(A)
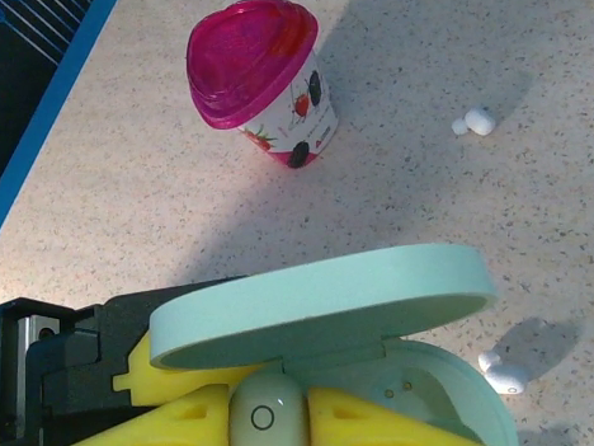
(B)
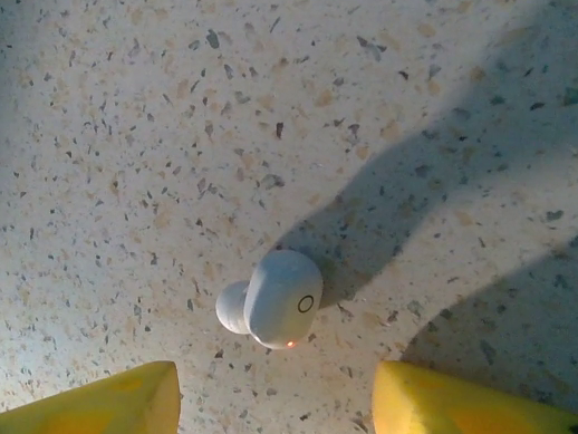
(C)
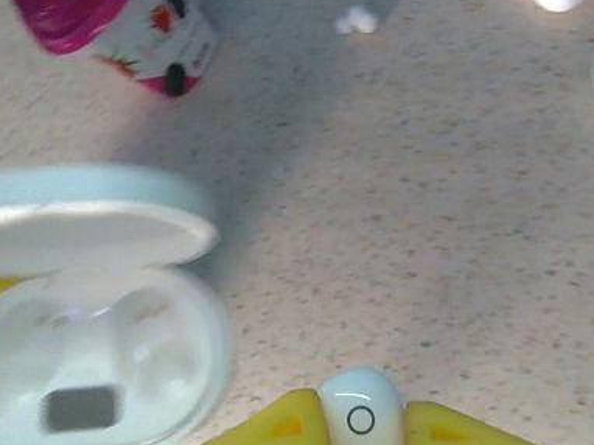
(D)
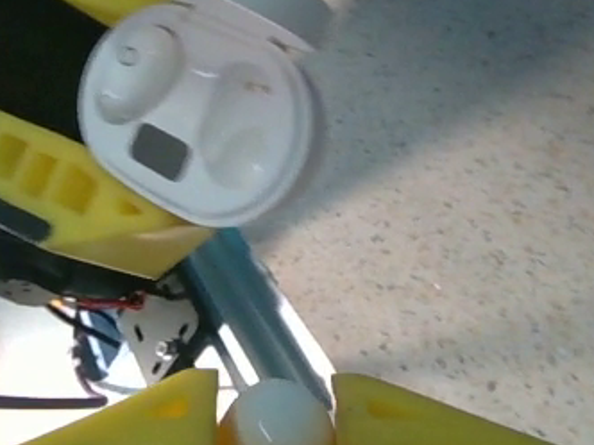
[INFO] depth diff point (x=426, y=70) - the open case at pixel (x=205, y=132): 249 mm
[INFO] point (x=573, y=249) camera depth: 312 mm
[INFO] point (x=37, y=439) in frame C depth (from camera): 130 mm
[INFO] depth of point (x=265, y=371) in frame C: 336 mm
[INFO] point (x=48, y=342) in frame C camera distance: 137 mm
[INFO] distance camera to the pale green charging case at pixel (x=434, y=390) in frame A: 96 mm
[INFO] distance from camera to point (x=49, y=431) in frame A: 108 mm
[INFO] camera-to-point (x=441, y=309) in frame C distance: 304 mm
